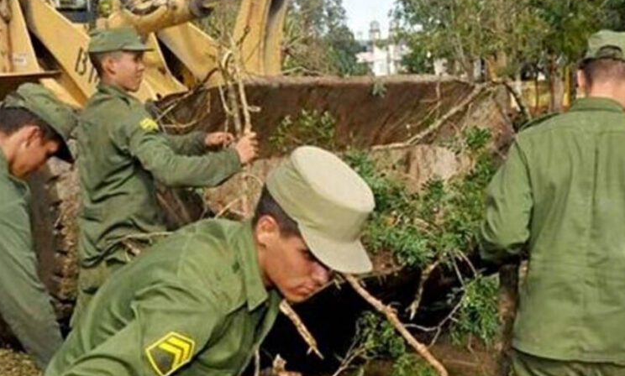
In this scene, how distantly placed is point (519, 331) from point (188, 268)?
5.99 feet

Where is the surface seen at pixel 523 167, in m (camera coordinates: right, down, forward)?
(0.66, -0.06, 3.97)

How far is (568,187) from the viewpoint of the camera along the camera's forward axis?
12.8 ft

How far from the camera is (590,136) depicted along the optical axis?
12.9 feet

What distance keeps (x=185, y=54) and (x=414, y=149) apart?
2032mm

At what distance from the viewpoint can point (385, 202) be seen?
5.83 m

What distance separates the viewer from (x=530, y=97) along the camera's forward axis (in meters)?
38.2

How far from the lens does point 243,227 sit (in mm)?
2597

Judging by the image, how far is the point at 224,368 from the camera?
2.59 meters

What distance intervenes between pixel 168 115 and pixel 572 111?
2861 millimetres

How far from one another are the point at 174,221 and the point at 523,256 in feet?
7.52

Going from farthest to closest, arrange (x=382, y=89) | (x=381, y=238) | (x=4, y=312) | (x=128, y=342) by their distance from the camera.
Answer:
(x=382, y=89) → (x=381, y=238) → (x=4, y=312) → (x=128, y=342)

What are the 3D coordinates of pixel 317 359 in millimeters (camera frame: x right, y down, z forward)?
(25, 925, 6849)

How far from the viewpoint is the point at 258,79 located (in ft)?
21.3

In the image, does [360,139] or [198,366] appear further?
[360,139]

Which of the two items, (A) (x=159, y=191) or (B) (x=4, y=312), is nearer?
(B) (x=4, y=312)

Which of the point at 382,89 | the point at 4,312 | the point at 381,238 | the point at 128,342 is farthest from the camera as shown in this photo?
the point at 382,89

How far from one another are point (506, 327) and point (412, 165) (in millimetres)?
2566

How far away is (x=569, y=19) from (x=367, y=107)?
1966cm

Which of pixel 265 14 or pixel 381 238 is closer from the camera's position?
pixel 381 238

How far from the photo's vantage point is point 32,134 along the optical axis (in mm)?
3692

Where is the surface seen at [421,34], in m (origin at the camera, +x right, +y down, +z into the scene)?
(3.03, -4.27, 35.22)

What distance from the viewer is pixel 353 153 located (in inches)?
239
